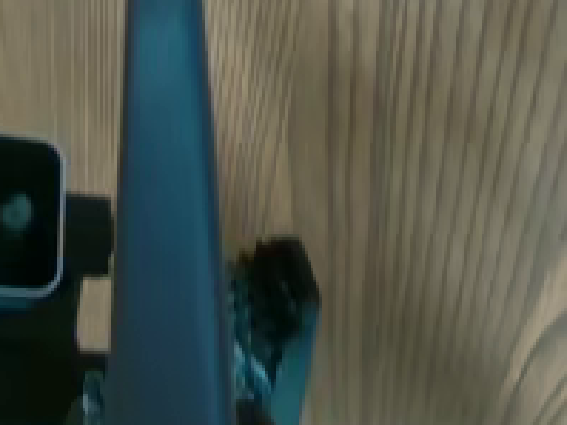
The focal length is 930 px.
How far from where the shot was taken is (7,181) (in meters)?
0.232

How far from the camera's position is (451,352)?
1.356 feet

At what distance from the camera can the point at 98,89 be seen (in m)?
0.454

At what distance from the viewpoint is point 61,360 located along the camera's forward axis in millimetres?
210

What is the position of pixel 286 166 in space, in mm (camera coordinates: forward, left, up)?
(411, 0, 21)

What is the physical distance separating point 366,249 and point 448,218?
0.046 m

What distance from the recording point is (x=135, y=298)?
8.1 cm

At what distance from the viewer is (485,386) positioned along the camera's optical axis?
0.413 meters

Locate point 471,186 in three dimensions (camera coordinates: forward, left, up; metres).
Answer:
(0.365, -0.071, 0.011)

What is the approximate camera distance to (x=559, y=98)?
0.327 metres

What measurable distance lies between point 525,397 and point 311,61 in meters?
0.165

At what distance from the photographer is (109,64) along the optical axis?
1.444 ft

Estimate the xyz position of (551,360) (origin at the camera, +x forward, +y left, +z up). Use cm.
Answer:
(38.7, -10.5, -5.8)

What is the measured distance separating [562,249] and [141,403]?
1.003ft

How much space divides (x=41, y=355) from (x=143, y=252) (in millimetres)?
134

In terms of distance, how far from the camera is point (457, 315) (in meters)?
0.402
